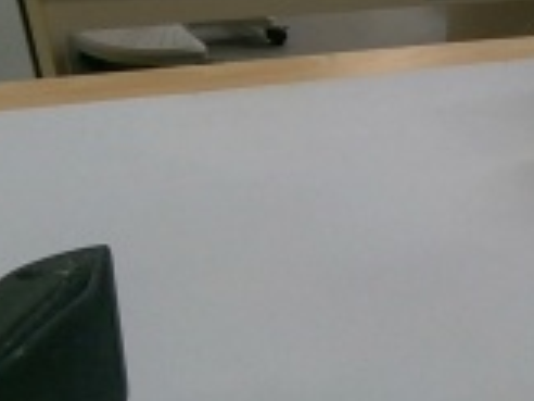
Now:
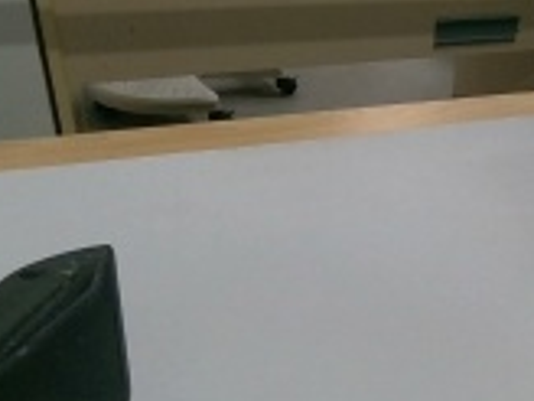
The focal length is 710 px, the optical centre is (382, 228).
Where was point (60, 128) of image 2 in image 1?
[40, 76]
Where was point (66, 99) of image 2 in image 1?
[46, 47]
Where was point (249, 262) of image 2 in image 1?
[201, 211]
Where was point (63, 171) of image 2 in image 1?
[14, 116]
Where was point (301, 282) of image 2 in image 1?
[253, 231]
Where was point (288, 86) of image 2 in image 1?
[278, 36]
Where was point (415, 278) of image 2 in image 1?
[373, 228]
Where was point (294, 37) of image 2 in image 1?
out of view
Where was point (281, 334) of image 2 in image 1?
[228, 284]
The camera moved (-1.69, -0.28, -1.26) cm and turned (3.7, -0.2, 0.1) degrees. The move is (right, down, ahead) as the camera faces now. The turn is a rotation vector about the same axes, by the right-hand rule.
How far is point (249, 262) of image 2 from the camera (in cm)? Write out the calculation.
In image 1: (201, 211)
Lens distortion: small
Without the rotation = (201, 211) rotated by (-3.7, 0.2, -0.1) degrees = (204, 257)
Parallax in x = 204 − 249 = -45 px
Pixels from centre = 204 − 382 = -178 px
Depth = (focal length × move right − pixels from centre × move ahead) / parallax = (710 × (-1.69) − (-178) × (-1.26)) / (-45) = (-1199.9 − 224.28) / (-45) = -1424.18 / (-45) = 31.6 cm
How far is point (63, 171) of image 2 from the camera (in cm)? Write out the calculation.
In image 1: (14, 116)
Lens distortion: small
Without the rotation = (14, 116) rotated by (-3.7, 0.2, -0.1) degrees = (20, 163)
Parallax in x = 20 − 63 = -43 px
Pixels from centre = 20 − 382 = -362 px
Depth = (focal length × move right − pixels from centre × move ahead) / parallax = (710 × (-1.69) − (-362) × (-1.26)) / (-43) = (-1199.9 − 456.12) / (-43) = -1656.02 / (-43) = 38.5 cm
